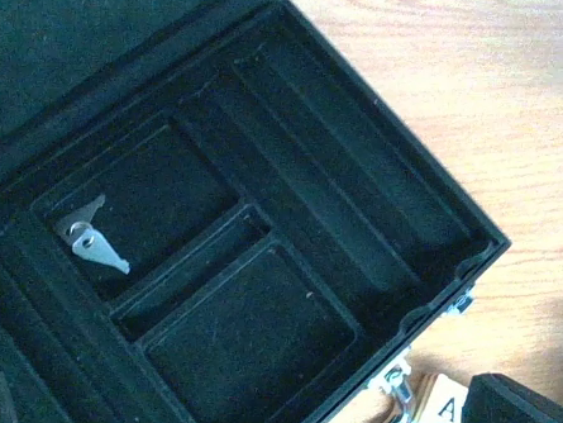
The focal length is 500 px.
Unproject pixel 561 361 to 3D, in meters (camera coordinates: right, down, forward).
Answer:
(0.170, 0.092, 0.314)

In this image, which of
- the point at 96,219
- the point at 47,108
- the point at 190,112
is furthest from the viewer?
the point at 190,112

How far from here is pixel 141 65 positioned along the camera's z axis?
0.267 meters

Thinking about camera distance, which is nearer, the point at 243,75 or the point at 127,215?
the point at 127,215

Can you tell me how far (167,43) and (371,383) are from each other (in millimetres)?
212

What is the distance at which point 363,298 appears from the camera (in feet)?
0.939

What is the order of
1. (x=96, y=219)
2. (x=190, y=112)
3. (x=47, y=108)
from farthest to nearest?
(x=190, y=112), (x=96, y=219), (x=47, y=108)

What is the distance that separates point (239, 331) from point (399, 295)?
3.60 inches

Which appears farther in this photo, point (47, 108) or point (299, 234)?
point (299, 234)

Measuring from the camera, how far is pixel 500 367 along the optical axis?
1.000 feet

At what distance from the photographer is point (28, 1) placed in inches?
8.45

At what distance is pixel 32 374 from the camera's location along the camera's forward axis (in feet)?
0.787

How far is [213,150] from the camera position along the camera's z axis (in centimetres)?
28.0

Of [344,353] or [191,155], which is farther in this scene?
[191,155]

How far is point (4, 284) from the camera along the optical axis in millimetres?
253

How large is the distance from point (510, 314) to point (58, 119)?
0.287m

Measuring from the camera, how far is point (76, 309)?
0.254 m

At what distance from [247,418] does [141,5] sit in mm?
226

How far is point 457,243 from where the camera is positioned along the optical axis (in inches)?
11.51

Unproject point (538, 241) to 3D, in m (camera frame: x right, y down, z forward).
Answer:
(0.165, 0.019, 0.333)

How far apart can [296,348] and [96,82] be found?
0.181m

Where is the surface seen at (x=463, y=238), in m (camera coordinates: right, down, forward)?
(0.103, 0.016, 0.293)

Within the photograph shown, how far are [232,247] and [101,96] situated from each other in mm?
109
